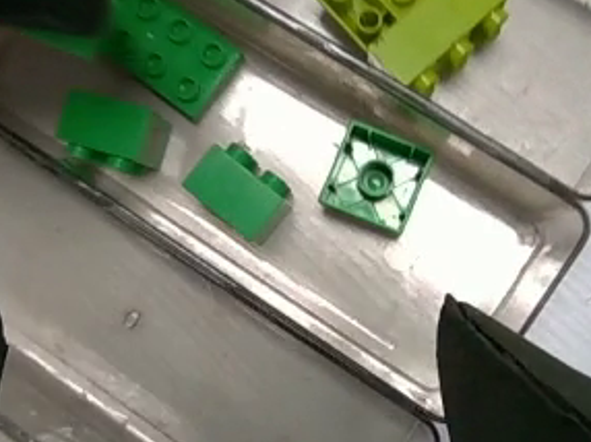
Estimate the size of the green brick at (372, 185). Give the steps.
Real size ≈ 3.2 cm
Edges: (358, 219), (394, 137)
Apparent size = √((394 − 358)² + (219 − 137)²) = 90 px
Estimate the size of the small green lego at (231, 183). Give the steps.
Real size ≈ 3.4 cm
Edges: (203, 159), (277, 222)
Apparent size = √((277 − 203)² + (222 − 159)²) = 97 px
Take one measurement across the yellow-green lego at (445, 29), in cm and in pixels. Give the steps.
Real size ≈ 2.5 cm
Edges: (422, 2), (469, 57)
Apparent size = √((469 − 422)² + (57 − 2)²) = 72 px
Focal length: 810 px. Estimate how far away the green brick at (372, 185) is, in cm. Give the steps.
Distance from the camera = focal length × real size ÷ apparent size = 810 × 3.2 ÷ 90 = 28.8 cm
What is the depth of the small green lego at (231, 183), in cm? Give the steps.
Distance from the camera = focal length × real size ÷ apparent size = 810 × 3.4 ÷ 97 = 28.4 cm
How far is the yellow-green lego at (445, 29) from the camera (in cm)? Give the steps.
Distance from the camera = focal length × real size ÷ apparent size = 810 × 2.5 ÷ 72 = 28.1 cm
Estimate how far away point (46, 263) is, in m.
0.32
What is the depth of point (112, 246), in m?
0.32
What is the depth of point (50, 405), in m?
0.30
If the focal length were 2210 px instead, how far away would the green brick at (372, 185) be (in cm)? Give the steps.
Distance from the camera = focal length × real size ÷ apparent size = 2210 × 3.2 ÷ 90 = 78.6 cm
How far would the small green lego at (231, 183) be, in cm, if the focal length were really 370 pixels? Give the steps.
Distance from the camera = focal length × real size ÷ apparent size = 370 × 3.4 ÷ 97 = 13.0 cm
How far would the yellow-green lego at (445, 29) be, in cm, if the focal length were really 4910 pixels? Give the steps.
Distance from the camera = focal length × real size ÷ apparent size = 4910 × 2.5 ÷ 72 = 170.5 cm
